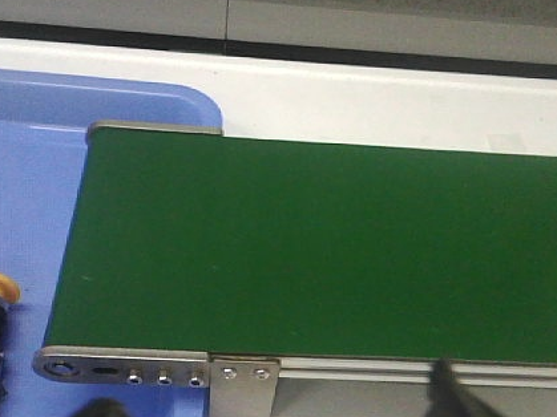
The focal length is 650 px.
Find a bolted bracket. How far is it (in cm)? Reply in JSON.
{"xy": [242, 391], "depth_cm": 33.2}
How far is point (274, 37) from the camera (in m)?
0.546
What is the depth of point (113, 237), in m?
0.341
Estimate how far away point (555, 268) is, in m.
0.361
